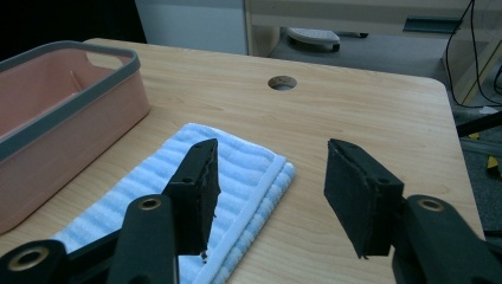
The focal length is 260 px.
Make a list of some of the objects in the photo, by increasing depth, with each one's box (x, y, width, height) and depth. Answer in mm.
- pink plastic basket: [0, 41, 149, 192], 266 mm
- blue striped towel: [53, 123, 243, 160], 267 mm

